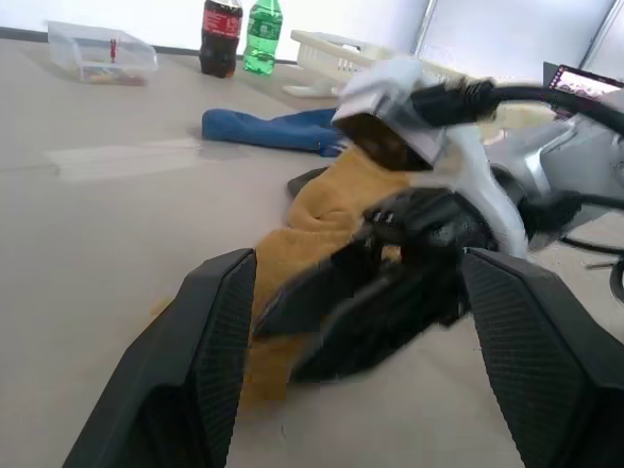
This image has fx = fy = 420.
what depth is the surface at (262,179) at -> about 395 millimetres
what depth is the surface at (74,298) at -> about 213 millimetres
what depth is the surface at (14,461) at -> about 145 millimetres
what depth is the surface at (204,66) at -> about 709 millimetres
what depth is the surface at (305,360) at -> about 155 millimetres
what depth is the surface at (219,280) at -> about 80 millimetres
